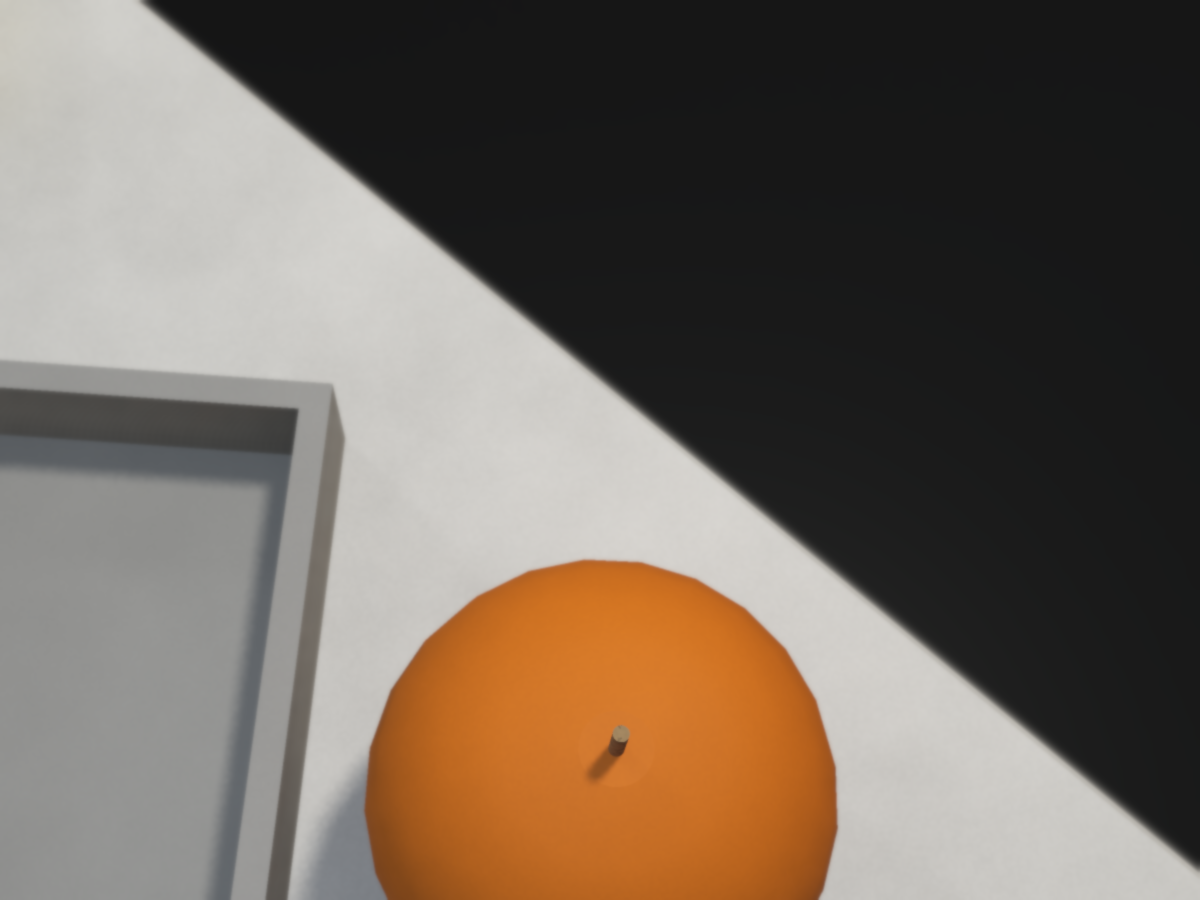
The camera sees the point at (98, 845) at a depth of 296 mm.
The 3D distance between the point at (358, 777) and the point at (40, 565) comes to 78 mm.
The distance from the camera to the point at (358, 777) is 307 mm.
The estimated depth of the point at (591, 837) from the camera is 233 mm.
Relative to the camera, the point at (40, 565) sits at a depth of 317 mm.
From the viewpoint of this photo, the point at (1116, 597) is 1251 mm away.
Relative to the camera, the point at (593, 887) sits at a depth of 233 mm.
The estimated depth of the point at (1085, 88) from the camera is 1443 mm.
